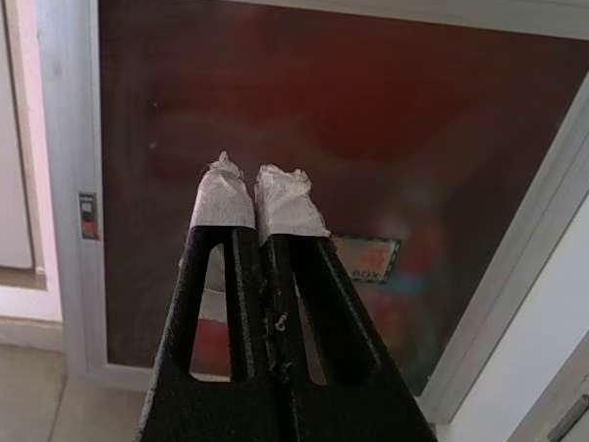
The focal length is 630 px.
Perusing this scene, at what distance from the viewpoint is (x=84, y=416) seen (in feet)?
4.077

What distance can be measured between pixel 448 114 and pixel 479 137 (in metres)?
0.053

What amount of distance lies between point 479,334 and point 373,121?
0.448 metres

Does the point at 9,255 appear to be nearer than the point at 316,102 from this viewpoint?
No

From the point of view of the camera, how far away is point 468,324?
1.048 m

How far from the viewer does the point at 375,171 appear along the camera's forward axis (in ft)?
2.775

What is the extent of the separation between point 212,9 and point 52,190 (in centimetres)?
34.2

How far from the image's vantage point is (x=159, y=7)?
0.685 m

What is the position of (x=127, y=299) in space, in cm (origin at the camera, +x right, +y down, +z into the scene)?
(-26.8, 12.5, 99.0)

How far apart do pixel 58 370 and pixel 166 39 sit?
0.894 m

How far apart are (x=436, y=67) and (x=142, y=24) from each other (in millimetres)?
336

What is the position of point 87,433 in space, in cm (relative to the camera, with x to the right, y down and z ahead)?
(-40.8, 42.2, 121.6)

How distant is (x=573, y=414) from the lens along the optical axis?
0.914 meters

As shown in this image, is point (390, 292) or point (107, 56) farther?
point (390, 292)

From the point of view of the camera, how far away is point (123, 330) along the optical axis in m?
1.040

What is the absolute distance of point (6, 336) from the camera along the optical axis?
1.326m

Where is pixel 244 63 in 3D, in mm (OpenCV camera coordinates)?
(-59, -183, 735)

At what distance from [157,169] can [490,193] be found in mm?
437

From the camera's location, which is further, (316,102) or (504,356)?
(504,356)

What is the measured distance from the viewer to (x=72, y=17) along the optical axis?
0.685 m

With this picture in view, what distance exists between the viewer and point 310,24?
707 millimetres
